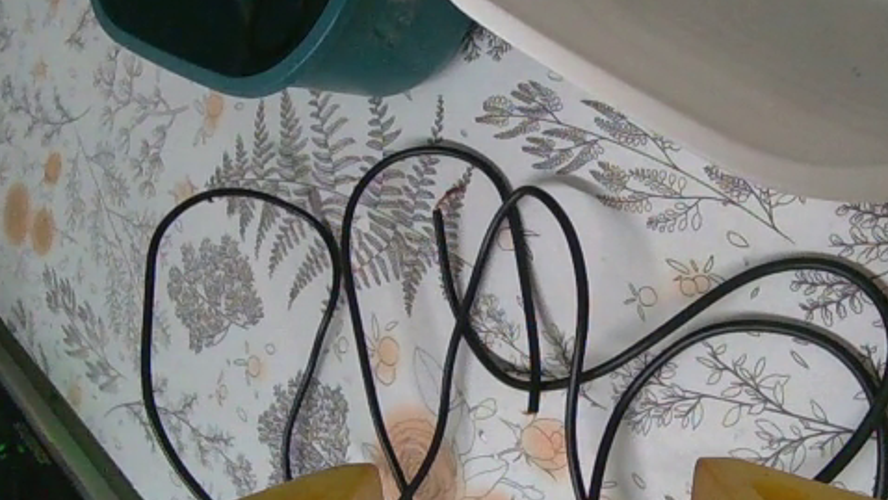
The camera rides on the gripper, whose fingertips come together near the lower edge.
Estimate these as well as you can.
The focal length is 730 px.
In the eye-in-hand camera, the up/down gap between the gripper's aim and the white oval plastic dish near <749, 36> is 3.5 cm up.
Aligning the TCP with the white oval plastic dish near <749, 36> requires a shift to the right.
From where the picture was taken, the white oval plastic dish near <749, 36> is about 19.1 cm away.
